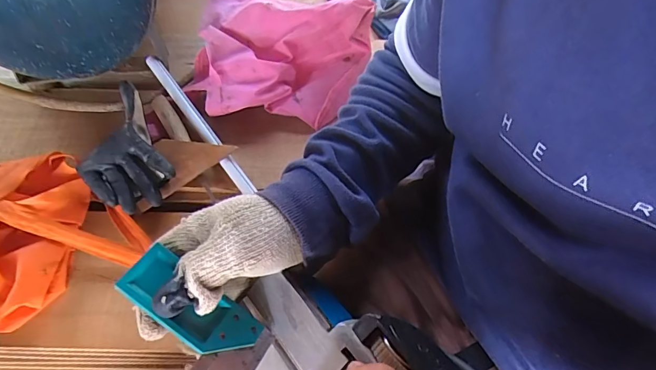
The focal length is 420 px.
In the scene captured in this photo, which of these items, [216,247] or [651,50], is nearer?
[651,50]

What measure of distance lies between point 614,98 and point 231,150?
1.608 feet

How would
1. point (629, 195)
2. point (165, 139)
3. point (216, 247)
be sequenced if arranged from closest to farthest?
point (629, 195)
point (216, 247)
point (165, 139)

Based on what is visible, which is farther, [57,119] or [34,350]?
[57,119]

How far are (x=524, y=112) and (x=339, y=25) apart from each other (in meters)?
0.452

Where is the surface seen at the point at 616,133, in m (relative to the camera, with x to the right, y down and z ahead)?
(0.139, -0.025, 0.207)

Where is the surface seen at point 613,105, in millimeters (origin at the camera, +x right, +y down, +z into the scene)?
(137, -38, 206)

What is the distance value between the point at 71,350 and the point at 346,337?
1.362 ft

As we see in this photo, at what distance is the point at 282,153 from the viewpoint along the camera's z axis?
64.5cm

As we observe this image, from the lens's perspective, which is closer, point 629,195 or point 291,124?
point 629,195

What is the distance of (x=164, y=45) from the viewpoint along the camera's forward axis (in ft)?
2.509

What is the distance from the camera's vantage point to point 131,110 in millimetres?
604

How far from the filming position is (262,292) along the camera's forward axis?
31.2cm

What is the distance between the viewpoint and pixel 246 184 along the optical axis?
1.996 ft

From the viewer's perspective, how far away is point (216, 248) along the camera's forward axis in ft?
0.918

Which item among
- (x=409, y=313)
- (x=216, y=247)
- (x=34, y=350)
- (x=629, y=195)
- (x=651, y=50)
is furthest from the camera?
(x=34, y=350)

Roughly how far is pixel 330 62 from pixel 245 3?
0.571 ft

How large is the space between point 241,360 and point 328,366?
61 millimetres

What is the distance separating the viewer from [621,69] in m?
0.200

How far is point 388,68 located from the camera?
396 millimetres

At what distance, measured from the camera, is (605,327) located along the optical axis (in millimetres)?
252

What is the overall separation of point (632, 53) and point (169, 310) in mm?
291

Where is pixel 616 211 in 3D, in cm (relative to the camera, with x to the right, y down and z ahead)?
(15.2, 1.4, 22.8)
